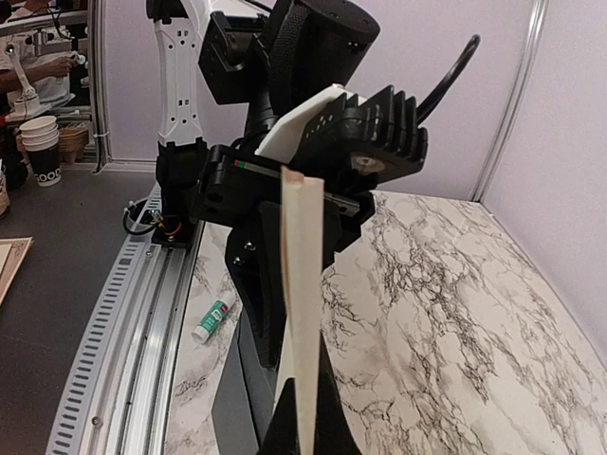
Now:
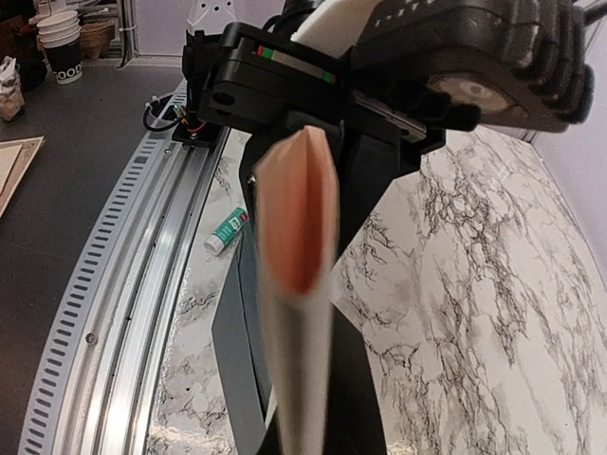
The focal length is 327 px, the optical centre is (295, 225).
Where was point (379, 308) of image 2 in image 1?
[353, 373]
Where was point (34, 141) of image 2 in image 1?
[23, 241]
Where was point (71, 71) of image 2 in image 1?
[51, 174]
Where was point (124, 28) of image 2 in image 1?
[98, 135]
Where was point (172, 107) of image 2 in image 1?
[148, 212]
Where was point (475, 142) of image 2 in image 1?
[426, 213]
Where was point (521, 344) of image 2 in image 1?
[492, 382]
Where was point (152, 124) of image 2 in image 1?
[131, 228]
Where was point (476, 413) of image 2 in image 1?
[459, 449]
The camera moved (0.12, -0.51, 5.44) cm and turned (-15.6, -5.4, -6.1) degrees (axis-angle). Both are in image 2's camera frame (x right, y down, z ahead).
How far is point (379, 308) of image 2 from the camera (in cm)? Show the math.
Match in image 1: (353, 373)
Lens distortion: too large to triangulate
Estimated depth ≈ 33.5 cm
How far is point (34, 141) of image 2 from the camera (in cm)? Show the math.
Match in image 1: (23, 241)
Lens distortion: too large to triangulate
Estimated depth ≈ 39.4 cm
